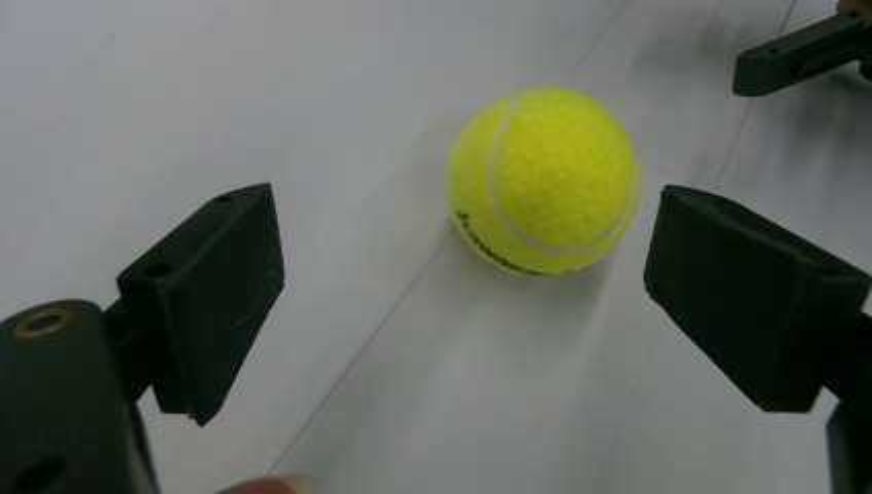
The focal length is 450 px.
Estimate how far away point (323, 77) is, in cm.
21.9
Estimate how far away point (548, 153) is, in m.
0.134
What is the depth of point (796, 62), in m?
0.186
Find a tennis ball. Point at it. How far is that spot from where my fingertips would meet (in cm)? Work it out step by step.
Where the fingertips would meet: pixel (455, 227), depth ≈ 10.8 cm
Tennis ball: pixel (546, 175), depth ≈ 13.4 cm
Ahead = object depth - fingertip depth = 13.4 - 10.8 = 2.6 cm
Right of the fingertips ≈ 2.8 cm
Down from the fingertips ≈ -1.7 cm
Distance = √(ahead² + right² + down²) = √(2.6² + 2.8² + (-1.7)²) = 4.2 cm
